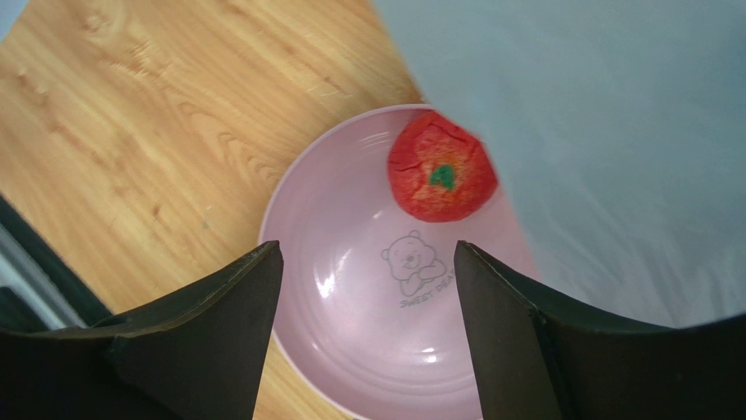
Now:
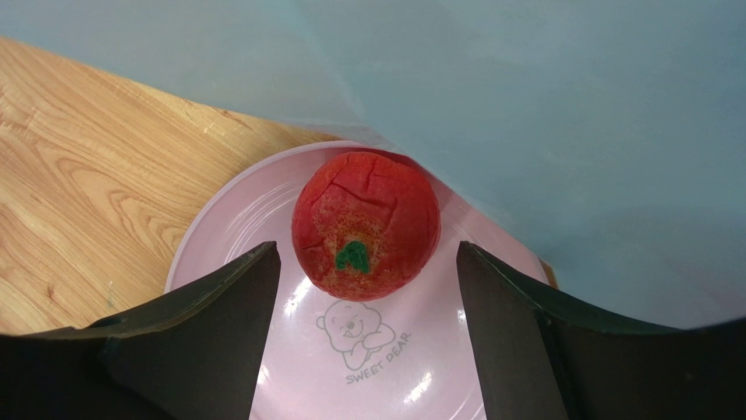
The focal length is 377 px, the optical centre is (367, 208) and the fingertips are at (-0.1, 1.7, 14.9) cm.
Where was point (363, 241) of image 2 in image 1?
[451, 166]
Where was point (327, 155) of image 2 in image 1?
[412, 114]
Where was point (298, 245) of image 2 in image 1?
[395, 169]
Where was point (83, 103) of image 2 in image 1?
[209, 61]
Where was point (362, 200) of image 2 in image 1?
[454, 138]
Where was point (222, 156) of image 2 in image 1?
[319, 113]
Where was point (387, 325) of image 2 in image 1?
[440, 261]
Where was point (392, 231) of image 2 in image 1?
[473, 162]
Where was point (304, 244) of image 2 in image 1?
[404, 166]
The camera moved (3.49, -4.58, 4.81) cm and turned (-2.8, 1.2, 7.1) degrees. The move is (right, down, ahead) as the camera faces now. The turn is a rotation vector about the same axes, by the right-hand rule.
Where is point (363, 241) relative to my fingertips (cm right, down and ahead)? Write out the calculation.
Match in image 1: (451, 166)
Lens distortion: small
Corrected for the turn = (451, 166) rotated by (2.8, -1.2, -7.1) degrees = (436, 138)
Disparity in y = 138 - 241 = -103 px
Pixels from centre = 138 - 208 = -70 px
Depth = (focal length * move down - pixels from centre * move ahead) / disparity = (377 * (-4.58) - (-70) * 4.81) / (-103) = (-1726.66 - (-336.7)) / (-103) = -1389.96 / (-103) = 13.5 cm
Right of the camera = (x - centre x) * depth / focal length = (363 - 367) * 13.5 / 377 = -0.1 cm
Down from the camera = (y - centre y) * depth / focal length = (241 - 208) * 13.5 / 377 = 1.2 cm
Offset = (right, down, depth) - fingertips = (-0.1, 1.2, 13.5) - (-0.1, 1.7, 14.9) = (0.0, -0.5, -1.4) cm
Would closing now pinch that exact spot? maybe
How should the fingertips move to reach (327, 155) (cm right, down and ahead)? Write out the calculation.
Match in image 1: (412, 114)
Lens distortion: small
Corrected for the turn = (412, 114) rotated by (2.8, -1.2, -7.1) degrees = (391, 90)
Disparity in y = 90 - 155 = -65 px
Pixels from centre = 90 - 208 = -118 px
Depth = (focal length * move down - pixels from centre * move ahead) / disparity = (377 * (-4.58) - (-118) * 4.81) / (-65) = (-1726.66 - (-567.58)) / (-65) = -1159.08 / (-65) = 17.8 cm
Right of the camera = (x - centre x) * depth / focal length = (327 - 367) * 17.8 / 377 = -1.9 cm
Down from the camera = (y - centre y) * depth / focal length = (155 - 208) * 17.8 / 377 = -2.5 cm
Offset = (right, down, depth) - fingertips = (-1.9, -2.5, 17.8) - (-0.1, 1.7, 14.9) = (-1.8, -4.2, 2.9) cm
Would closing now pinch that exact spot? no
